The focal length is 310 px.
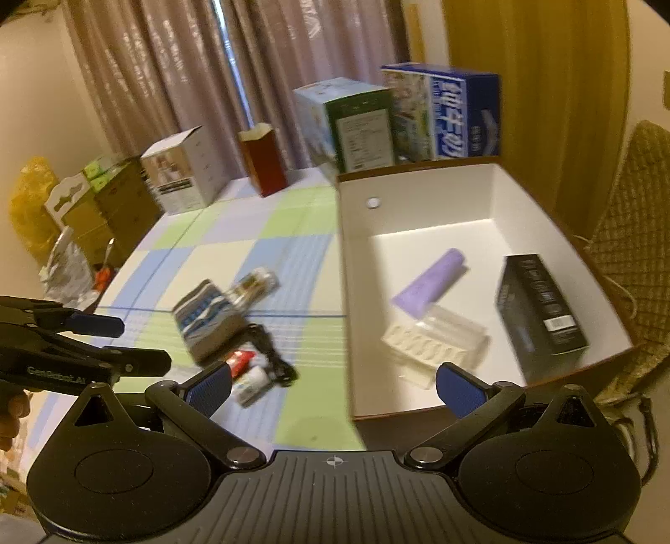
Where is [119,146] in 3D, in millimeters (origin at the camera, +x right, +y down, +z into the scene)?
(-1384, -929, 1517)

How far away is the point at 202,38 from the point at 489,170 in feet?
4.868

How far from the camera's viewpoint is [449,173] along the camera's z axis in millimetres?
413

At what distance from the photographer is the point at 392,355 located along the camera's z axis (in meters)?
0.342

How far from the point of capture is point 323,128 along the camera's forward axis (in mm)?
511

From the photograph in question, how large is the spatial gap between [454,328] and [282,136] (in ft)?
4.744

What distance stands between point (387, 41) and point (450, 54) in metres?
0.825

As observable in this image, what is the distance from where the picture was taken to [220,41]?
1053mm

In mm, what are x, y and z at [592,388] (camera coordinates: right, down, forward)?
(226, 87, 194)

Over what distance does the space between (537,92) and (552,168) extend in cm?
20.7

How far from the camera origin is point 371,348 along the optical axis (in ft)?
1.164

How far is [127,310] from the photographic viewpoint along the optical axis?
506 mm

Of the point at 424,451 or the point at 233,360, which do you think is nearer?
the point at 424,451

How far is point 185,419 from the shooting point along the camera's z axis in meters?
0.068

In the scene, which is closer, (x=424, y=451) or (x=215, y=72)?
(x=424, y=451)

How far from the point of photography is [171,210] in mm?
720

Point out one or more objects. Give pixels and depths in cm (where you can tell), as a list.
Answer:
- box (348, 293)
- purple tube (431, 285): 37.8 cm

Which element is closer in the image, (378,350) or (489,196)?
(378,350)
